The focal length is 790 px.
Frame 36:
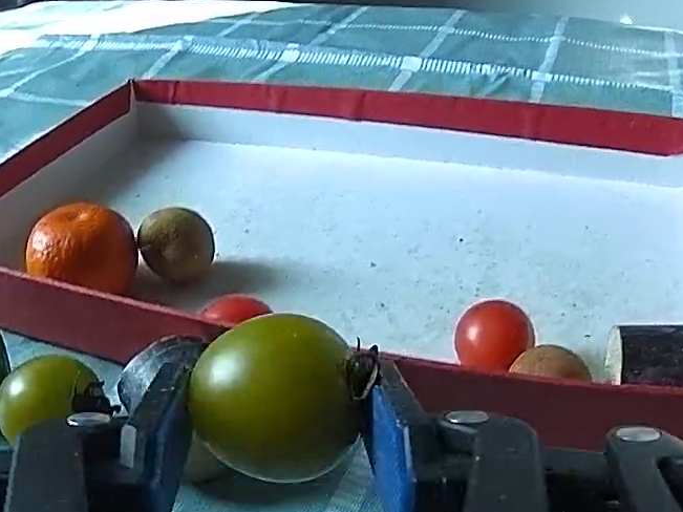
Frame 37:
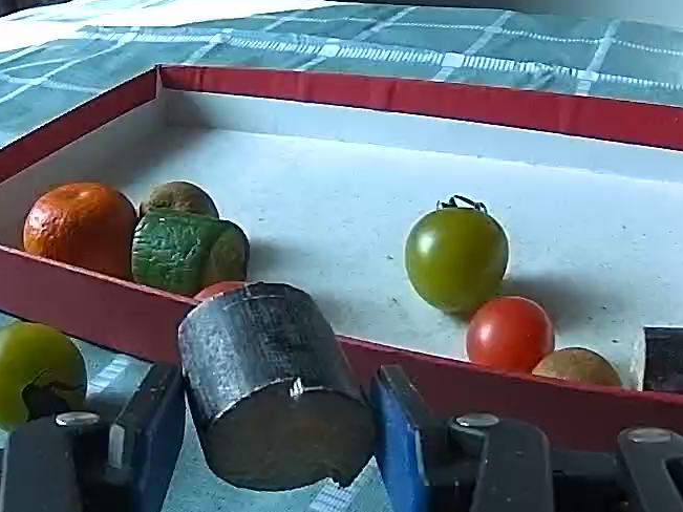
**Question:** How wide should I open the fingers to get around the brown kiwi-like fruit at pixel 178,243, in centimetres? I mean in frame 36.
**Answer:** 3.0 cm

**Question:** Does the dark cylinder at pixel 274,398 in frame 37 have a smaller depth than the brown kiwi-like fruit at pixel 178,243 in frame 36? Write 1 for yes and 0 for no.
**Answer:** 1

